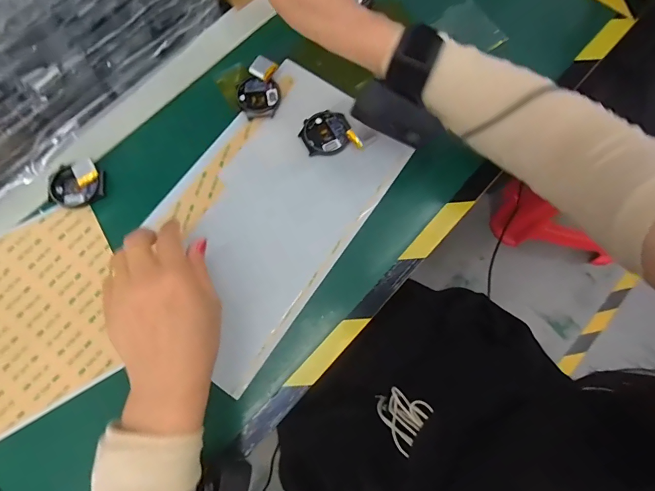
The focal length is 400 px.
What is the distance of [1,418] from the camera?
335 mm

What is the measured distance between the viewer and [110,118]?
1.410 ft

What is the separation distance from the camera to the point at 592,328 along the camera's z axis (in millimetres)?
1062

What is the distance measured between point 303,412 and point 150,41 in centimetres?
41.8

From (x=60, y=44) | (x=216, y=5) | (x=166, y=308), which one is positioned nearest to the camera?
(x=166, y=308)

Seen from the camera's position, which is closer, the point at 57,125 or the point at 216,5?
the point at 57,125

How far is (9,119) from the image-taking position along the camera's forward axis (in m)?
0.355

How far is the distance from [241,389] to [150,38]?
35.2 cm

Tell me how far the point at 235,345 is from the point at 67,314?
0.149 meters

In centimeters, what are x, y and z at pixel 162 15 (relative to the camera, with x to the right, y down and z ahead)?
(-16.3, -22.7, 40.8)

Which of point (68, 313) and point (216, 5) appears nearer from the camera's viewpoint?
point (68, 313)

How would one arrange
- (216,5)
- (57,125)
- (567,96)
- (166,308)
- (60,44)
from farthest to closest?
1. (216,5)
2. (57,125)
3. (60,44)
4. (567,96)
5. (166,308)

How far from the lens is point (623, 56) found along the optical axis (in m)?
0.642

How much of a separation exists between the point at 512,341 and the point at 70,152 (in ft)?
1.695

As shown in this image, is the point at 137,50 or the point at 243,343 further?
the point at 137,50

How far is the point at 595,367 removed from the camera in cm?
106.6

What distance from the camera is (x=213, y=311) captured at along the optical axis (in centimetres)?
30.3

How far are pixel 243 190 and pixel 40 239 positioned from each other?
7.42 inches

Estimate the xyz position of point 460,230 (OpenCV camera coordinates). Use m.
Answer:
(0.366, -0.041, 1.104)

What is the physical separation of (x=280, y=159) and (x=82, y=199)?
190 millimetres

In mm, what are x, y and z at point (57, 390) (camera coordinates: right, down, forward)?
(-225, 121, 341)

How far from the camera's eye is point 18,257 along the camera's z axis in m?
0.374

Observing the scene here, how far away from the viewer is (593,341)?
3.511 feet
